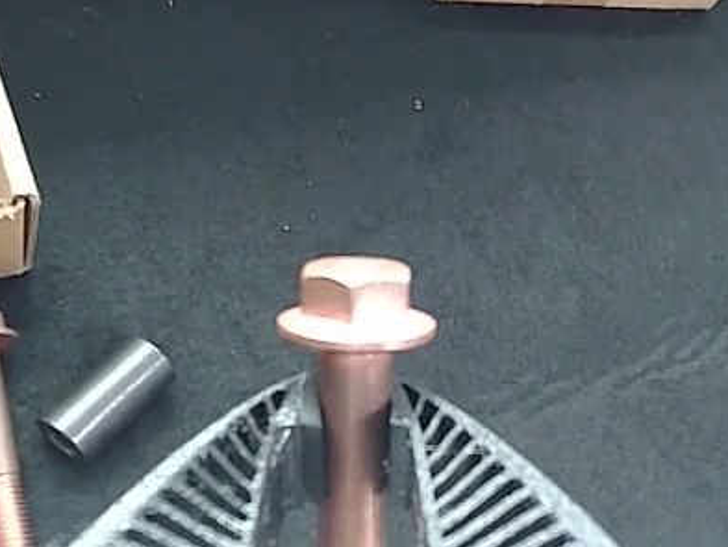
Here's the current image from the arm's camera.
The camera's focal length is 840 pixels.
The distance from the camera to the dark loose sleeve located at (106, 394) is 22.9 cm.
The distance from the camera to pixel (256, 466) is 10.8 cm.
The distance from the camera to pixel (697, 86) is 44.2 cm.
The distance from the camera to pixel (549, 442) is 29.0 cm.
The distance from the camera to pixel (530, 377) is 30.1 cm.
